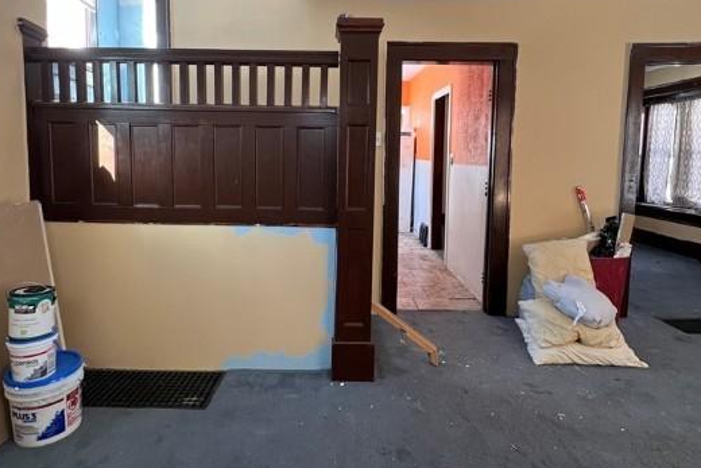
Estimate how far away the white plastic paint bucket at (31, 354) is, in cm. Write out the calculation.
Opposite edges: (5, 346), (58, 346)
True span ≈ 21.8 cm
Span in the image = 58 − 5 = 53 px
Focal length ≈ 400 px
Distance from the camera = focal length × true span ÷ span in the image = 400 × 21.8 ÷ 53 = 164.5 cm
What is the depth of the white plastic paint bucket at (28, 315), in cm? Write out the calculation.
Opposite edges: (31, 283), (31, 339)
True span ≈ 23.2 cm
Span in the image = 339 − 283 = 56 px
Distance from the camera = focal length × true span ÷ span in the image = 400 × 23.2 ÷ 56 = 165.7 cm
